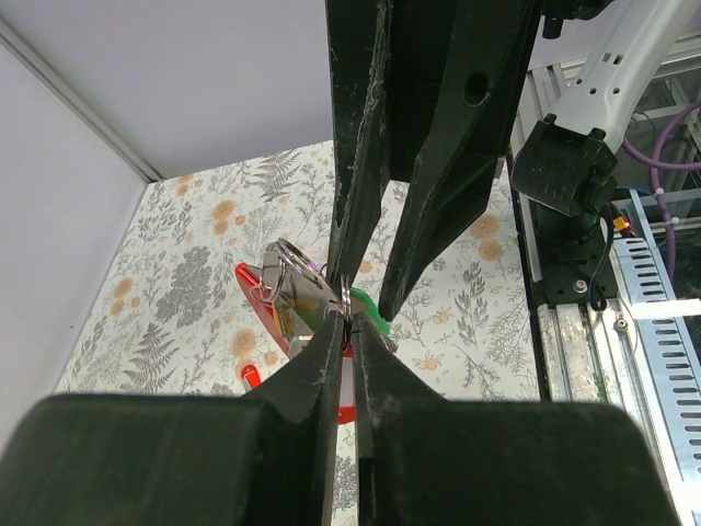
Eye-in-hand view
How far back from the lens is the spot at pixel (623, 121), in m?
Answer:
0.373 metres from the camera.
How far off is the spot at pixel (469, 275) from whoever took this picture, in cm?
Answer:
51.8 centimetres.
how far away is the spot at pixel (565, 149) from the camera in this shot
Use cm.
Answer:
Maybe 38.4 centimetres.
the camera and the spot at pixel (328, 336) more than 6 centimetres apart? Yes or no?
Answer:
yes
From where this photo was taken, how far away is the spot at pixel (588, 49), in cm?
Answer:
It's 64.2 centimetres away.
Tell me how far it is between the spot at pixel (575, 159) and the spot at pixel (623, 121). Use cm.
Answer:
Close to 5.3 centimetres.
